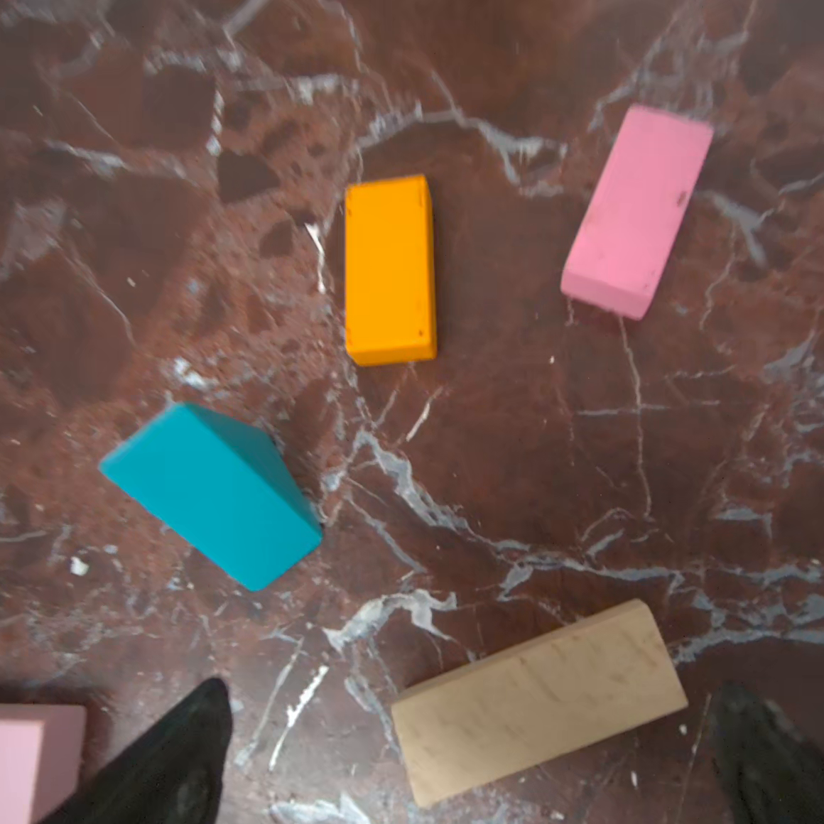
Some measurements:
Which way the yellow cube seen at (x=391, y=256) moves to reach the plain wood block seen at (x=518, y=709), left or right in the image: right.
Toward the yellow cube seen at (x=391, y=256), the plain wood block seen at (x=518, y=709) must move in the image in this vertical direction: up.
